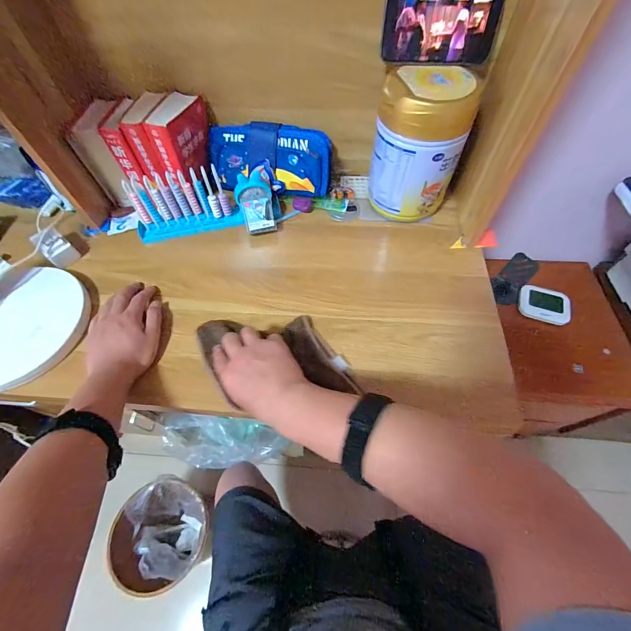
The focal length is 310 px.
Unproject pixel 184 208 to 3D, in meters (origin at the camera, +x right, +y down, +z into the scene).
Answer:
(-0.218, -0.179, 0.520)

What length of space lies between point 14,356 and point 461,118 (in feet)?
2.378

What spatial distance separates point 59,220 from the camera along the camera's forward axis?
560mm

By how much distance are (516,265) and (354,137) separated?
448 mm

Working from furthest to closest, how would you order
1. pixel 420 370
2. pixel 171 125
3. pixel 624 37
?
pixel 624 37, pixel 171 125, pixel 420 370

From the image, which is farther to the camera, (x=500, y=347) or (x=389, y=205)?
(x=389, y=205)

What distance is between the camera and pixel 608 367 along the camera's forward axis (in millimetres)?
667

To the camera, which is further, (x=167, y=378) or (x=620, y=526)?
(x=620, y=526)

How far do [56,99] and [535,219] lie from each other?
4.434 ft

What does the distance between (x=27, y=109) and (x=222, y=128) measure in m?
0.258

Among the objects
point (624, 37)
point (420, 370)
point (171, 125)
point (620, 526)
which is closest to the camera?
point (420, 370)

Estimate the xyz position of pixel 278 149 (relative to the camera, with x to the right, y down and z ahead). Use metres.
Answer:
(-0.063, -0.281, 0.525)

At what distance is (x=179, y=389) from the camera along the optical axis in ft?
1.318

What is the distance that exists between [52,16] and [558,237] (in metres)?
1.370

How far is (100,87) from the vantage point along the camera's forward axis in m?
0.480

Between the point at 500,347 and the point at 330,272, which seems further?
the point at 330,272

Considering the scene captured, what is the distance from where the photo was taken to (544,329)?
2.413 ft

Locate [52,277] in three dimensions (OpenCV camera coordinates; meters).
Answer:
(-0.421, -0.060, 0.497)

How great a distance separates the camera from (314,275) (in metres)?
0.482

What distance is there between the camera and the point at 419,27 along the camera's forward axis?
15.90 inches

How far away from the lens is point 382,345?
0.422 meters

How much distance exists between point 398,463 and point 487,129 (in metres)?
0.482

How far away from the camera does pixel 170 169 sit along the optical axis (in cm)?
48.9
